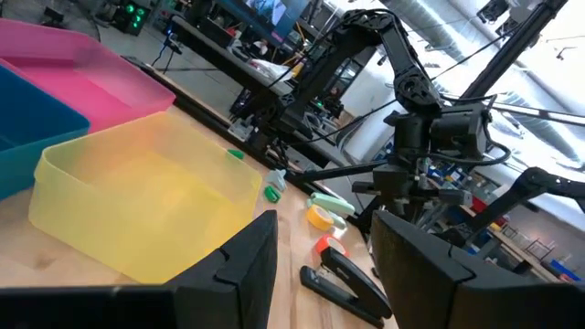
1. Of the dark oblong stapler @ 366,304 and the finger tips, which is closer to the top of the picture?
the finger tips
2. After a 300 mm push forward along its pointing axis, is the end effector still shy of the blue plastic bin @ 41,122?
no
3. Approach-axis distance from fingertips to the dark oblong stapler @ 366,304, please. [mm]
254
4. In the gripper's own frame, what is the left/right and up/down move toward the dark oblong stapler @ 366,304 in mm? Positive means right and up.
+99, -293
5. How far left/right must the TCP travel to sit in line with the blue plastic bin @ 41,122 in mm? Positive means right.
-278
